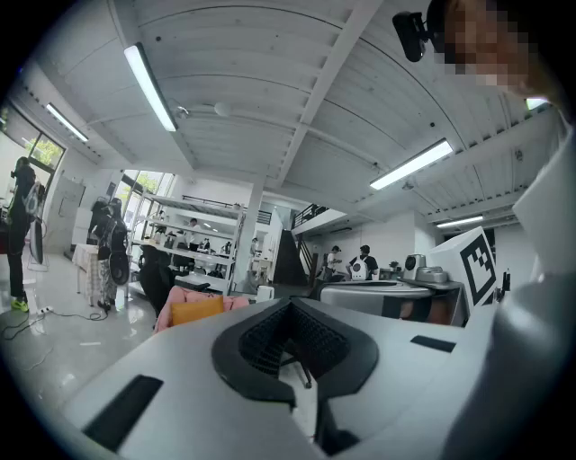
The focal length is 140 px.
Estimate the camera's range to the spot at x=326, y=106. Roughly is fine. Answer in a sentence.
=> The camera sees the spot at x=326, y=106 at a depth of 4 feet.
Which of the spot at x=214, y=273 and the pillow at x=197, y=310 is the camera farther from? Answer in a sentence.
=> Comparing how far the spot at x=214, y=273 and the pillow at x=197, y=310 are from the camera, the farther is the spot at x=214, y=273.
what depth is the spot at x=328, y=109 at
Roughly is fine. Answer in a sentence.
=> Seen from the camera, the spot at x=328, y=109 lies at a depth of 4 feet.
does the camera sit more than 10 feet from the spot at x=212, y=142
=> No
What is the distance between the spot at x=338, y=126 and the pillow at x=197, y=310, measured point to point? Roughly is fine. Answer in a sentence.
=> The distance from the spot at x=338, y=126 to the pillow at x=197, y=310 is 8 feet.
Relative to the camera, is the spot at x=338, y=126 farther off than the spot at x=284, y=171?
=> No
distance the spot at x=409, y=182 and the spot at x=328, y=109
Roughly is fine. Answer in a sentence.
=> The Euclidean distance from the spot at x=409, y=182 to the spot at x=328, y=109 measures 5 feet.
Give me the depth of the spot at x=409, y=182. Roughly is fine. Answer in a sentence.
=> By my estimate, the spot at x=409, y=182 is 5 feet from the camera.
